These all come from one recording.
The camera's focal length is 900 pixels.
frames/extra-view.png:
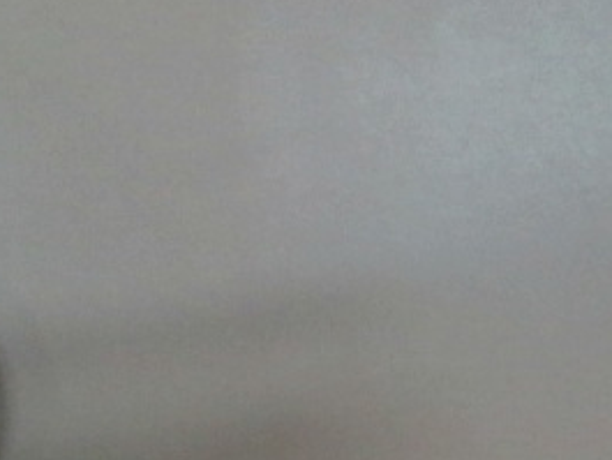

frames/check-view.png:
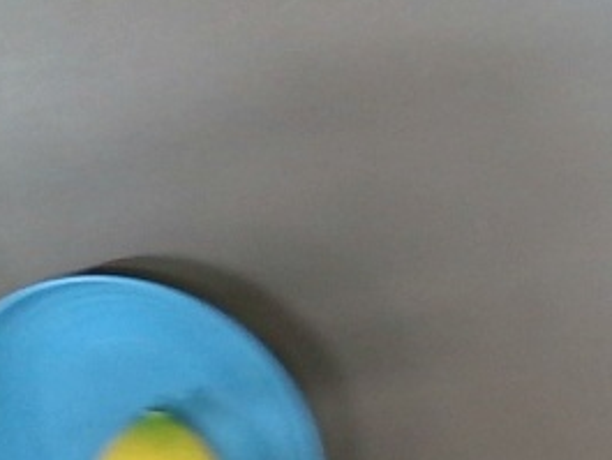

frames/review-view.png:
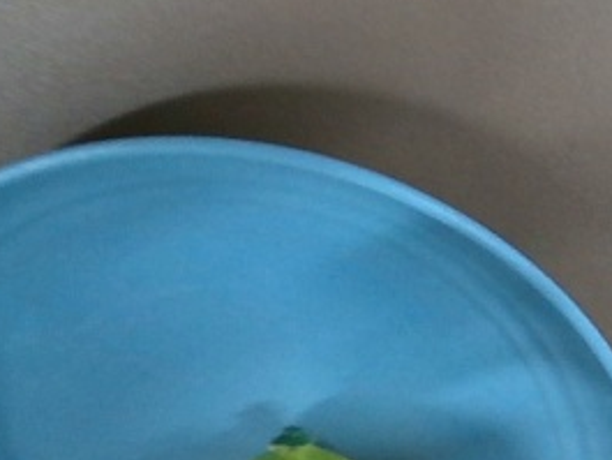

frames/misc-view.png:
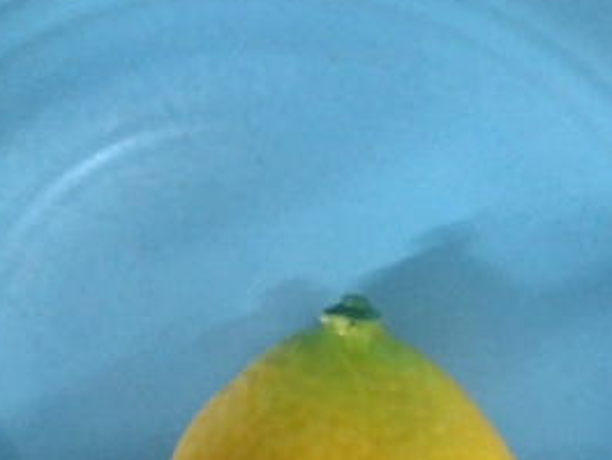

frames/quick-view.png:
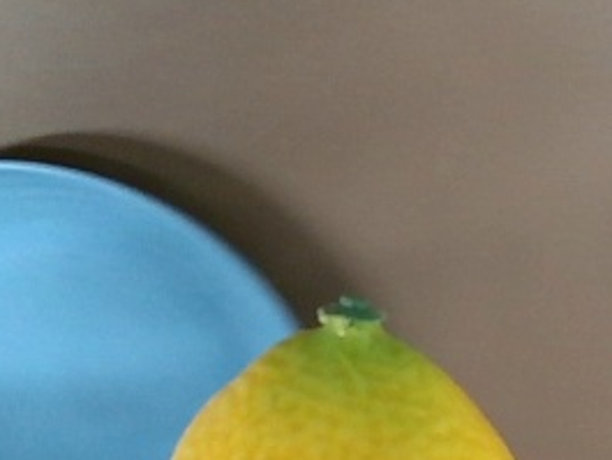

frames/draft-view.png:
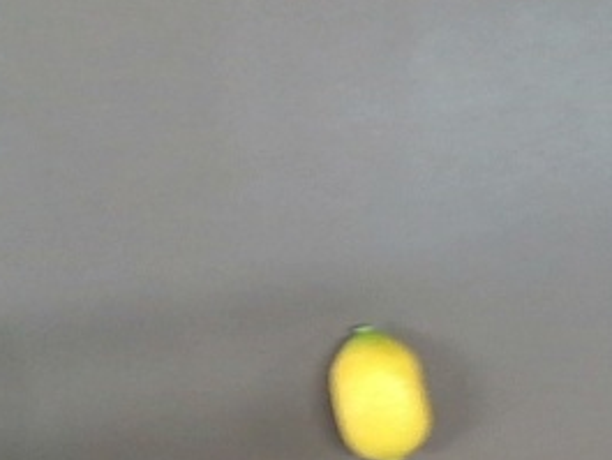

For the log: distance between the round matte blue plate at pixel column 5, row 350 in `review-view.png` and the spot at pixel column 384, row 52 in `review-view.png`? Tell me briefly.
Close to 4.4 inches.
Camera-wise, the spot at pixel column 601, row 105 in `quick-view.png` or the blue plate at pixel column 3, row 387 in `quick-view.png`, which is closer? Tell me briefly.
Going with the spot at pixel column 601, row 105 in `quick-view.png`.
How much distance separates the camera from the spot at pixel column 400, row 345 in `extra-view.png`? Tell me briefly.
Depth: 24.5 inches.
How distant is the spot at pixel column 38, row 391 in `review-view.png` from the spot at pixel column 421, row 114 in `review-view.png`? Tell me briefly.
~4.5 inches
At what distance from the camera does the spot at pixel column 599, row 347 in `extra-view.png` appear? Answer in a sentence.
The camera is 23.9 inches from the spot at pixel column 599, row 347 in `extra-view.png`.
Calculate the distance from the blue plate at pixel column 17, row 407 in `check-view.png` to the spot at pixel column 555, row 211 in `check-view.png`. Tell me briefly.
About 11.6 inches, straight-line.
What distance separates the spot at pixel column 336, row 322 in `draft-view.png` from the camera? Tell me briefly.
Estimated at 24.8 inches.
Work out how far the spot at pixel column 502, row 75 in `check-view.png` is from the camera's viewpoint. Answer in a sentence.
It's 15.2 inches away.
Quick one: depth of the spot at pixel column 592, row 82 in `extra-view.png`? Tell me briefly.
23.6 inches from the camera.
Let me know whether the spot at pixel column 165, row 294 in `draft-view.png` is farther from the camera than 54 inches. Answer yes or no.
No.
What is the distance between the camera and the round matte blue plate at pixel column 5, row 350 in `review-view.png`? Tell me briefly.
Maybe 8.4 inches.
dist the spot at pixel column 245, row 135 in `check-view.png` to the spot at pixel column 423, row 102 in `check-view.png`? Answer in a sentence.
That's roughly 3.3 inches.
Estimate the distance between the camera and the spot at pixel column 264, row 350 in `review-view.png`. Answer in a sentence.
I'd estimate 8.2 inches.
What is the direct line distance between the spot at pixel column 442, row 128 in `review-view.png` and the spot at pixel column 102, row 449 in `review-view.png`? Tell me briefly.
4.6 inches or so.
